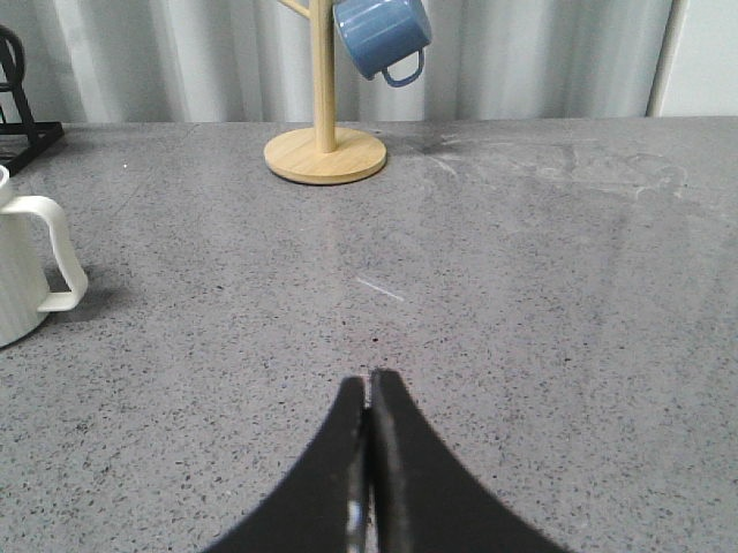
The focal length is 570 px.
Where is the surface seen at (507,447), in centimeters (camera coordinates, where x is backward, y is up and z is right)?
(-28.4, -9.2, 7.1)

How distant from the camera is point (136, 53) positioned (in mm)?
693

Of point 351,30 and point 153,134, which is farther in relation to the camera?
point 153,134

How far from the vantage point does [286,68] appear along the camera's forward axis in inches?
27.00

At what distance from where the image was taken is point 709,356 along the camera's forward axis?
0.337 meters

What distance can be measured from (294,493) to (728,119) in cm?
78.1

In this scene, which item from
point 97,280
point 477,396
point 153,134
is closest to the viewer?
point 477,396

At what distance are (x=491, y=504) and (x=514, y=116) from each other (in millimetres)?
710

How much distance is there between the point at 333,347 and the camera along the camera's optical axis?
0.349 m

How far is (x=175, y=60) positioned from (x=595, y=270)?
54.4 cm

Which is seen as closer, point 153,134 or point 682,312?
point 682,312

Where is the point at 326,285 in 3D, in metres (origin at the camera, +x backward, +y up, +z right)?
(-0.406, -0.016, -0.028)

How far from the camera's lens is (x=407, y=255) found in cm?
43.9

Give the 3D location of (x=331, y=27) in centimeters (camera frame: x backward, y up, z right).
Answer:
(-51.3, 21.3, -3.0)

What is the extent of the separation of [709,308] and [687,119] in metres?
0.403

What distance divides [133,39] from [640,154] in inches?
23.29

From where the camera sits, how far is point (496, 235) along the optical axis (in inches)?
18.22

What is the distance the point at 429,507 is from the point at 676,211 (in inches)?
19.77

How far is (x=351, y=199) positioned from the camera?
522 mm

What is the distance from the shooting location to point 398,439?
8.6 cm

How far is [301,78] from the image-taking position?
0.685 meters

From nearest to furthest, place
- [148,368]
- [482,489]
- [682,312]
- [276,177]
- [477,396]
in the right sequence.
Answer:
1. [482,489]
2. [477,396]
3. [148,368]
4. [682,312]
5. [276,177]
